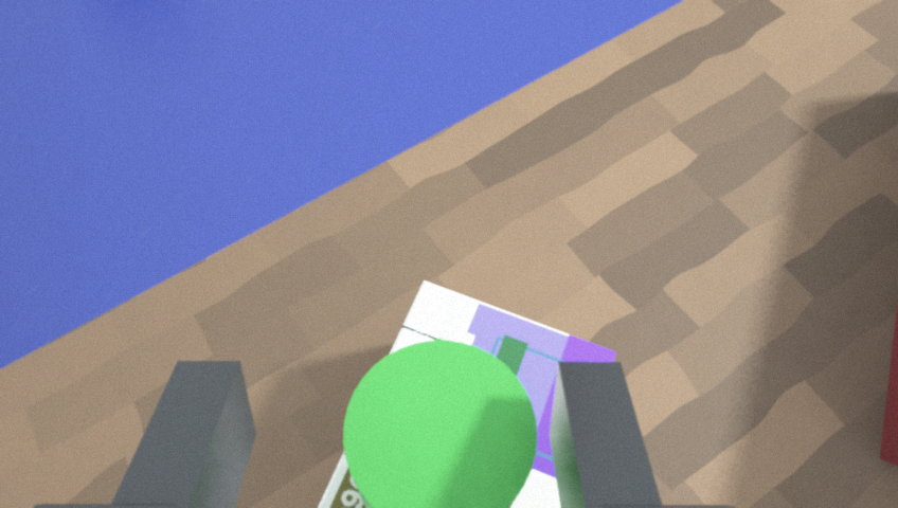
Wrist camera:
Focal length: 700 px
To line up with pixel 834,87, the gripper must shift right.
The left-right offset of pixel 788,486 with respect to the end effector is 12 cm right.
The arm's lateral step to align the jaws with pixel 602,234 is 7 cm right.
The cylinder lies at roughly 15 cm from the camera.
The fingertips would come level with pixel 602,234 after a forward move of 12 cm.
